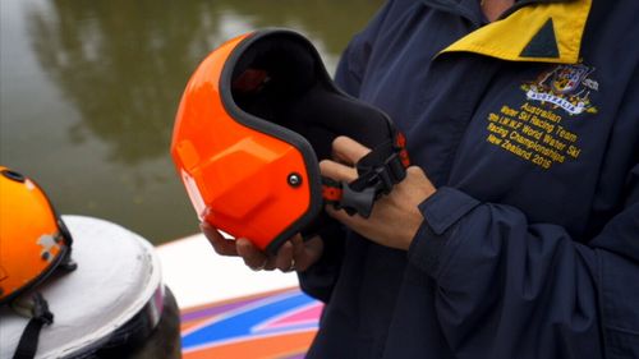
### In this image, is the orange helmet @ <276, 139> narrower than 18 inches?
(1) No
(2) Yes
(2) Yes

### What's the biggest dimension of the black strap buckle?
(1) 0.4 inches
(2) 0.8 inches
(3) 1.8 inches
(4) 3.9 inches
(4) 3.9 inches

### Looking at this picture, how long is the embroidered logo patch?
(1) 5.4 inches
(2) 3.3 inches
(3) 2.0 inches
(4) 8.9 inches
(2) 3.3 inches

